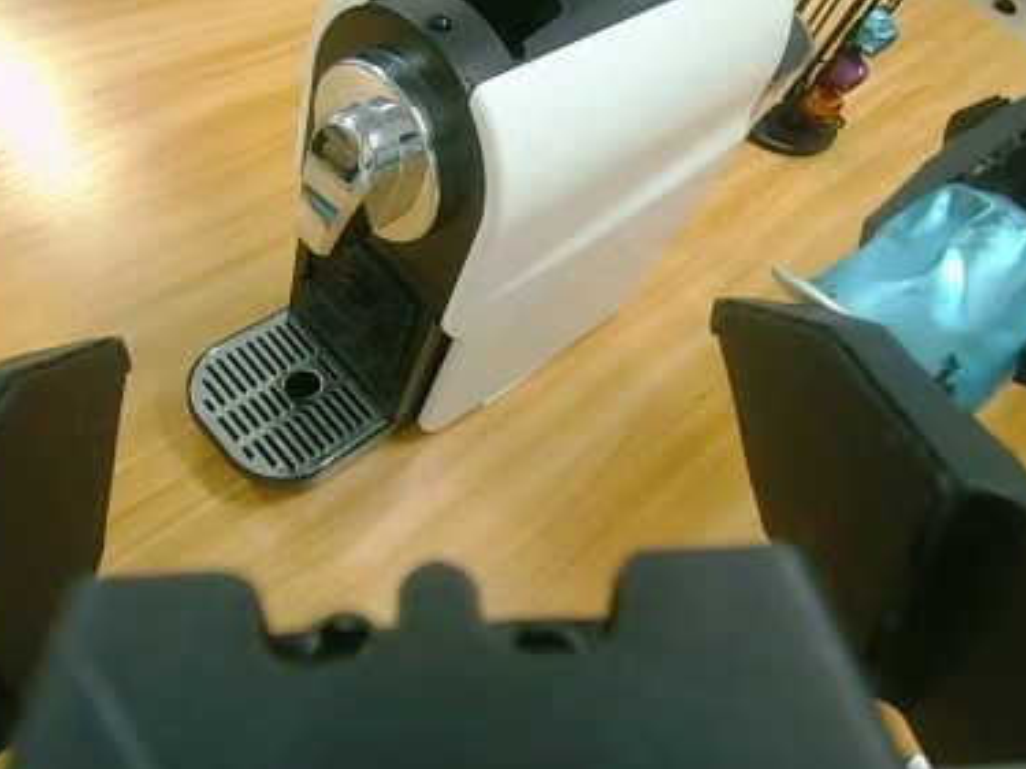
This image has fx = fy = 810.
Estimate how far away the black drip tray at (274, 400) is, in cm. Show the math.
Actual size ≈ 8.3 cm
Edge pixels: (223, 343), (333, 464)
Size in the image = √((333 − 223)² + (464 − 343)²) = 164 px
Depth = focal length × actual size / size in the image = 810 × 8.3 / 164 = 41.0 cm
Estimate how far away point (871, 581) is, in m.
0.085
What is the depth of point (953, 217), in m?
0.110
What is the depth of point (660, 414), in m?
0.477
